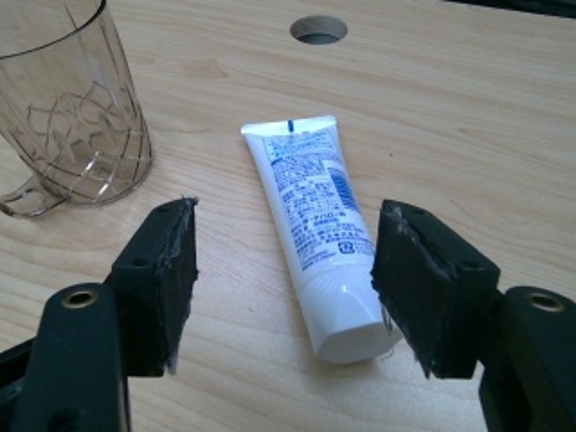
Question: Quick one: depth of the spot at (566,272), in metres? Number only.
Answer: 0.205

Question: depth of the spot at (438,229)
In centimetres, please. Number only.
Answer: 8.8

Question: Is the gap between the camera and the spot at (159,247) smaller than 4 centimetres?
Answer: no

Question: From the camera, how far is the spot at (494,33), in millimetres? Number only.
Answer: 336

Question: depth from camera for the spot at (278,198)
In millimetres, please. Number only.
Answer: 200

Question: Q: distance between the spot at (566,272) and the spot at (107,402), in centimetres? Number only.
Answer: 22.4

